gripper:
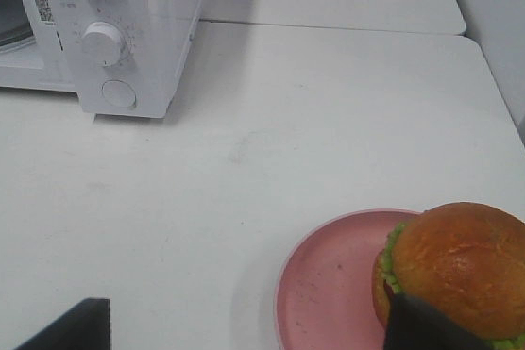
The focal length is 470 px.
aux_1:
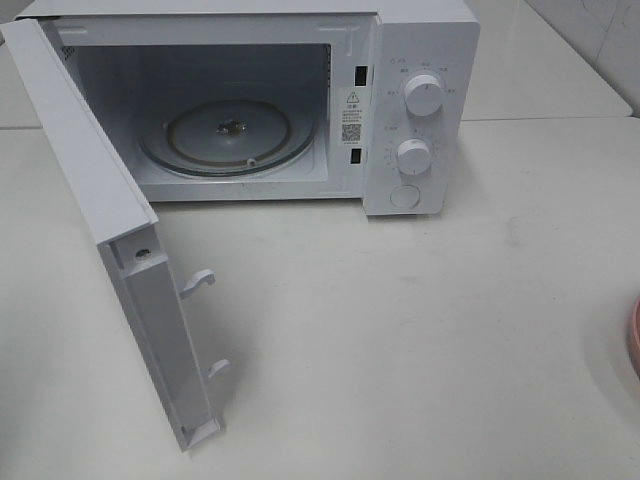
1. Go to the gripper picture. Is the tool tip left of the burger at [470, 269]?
Yes
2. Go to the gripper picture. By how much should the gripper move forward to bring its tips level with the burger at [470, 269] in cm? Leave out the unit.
16
